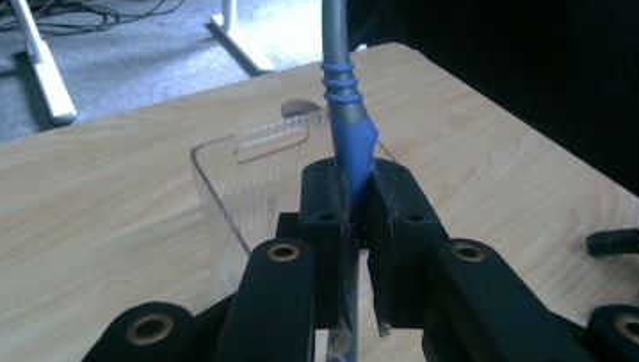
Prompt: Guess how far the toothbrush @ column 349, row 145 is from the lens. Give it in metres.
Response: That's 0.096 m.

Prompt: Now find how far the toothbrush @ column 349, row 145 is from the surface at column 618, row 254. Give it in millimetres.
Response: Roughly 372 mm.

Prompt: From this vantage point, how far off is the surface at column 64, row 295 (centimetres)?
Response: Maybe 25.8 cm.

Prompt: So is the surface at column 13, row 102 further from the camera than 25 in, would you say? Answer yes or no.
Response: Yes

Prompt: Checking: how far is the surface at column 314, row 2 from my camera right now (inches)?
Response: Roughly 83.6 in.

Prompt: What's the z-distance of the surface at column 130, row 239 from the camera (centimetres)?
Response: Close to 29.5 cm.

